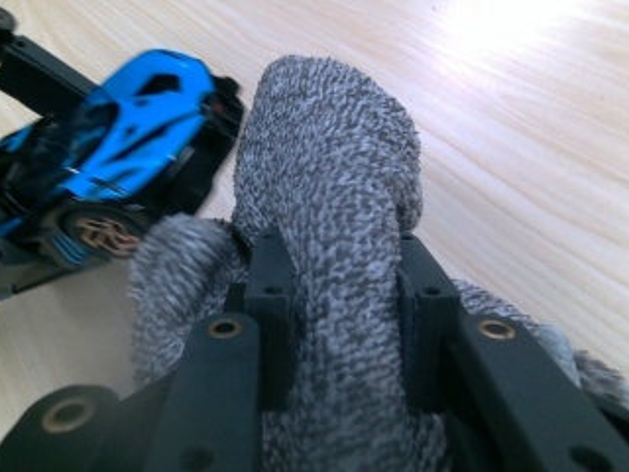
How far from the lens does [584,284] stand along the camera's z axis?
7.24 inches

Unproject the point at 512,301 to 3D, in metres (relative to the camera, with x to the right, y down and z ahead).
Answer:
(0.083, 0.028, 0.182)

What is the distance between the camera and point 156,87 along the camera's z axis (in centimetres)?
12.7

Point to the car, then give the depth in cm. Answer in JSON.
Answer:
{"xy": [116, 148], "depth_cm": 11.7}

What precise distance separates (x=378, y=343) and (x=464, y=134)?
0.625 feet

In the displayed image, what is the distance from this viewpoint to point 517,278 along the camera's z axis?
0.617 feet

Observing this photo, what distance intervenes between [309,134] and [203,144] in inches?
1.41

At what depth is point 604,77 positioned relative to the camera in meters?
0.248

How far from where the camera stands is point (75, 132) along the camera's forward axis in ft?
0.415

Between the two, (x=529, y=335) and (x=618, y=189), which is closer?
(x=529, y=335)

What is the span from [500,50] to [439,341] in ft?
0.838

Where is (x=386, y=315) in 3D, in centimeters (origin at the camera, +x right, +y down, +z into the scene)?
(1.2, 1.4, 7.5)

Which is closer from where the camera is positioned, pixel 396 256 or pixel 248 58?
pixel 396 256

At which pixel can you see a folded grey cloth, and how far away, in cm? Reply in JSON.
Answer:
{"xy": [333, 197], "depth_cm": 8.2}

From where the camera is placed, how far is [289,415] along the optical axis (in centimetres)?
7.3

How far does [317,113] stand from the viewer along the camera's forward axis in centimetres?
9.5

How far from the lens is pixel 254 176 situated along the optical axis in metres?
0.100

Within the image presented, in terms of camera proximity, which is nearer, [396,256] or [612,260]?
[396,256]

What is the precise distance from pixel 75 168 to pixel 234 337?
0.268 feet
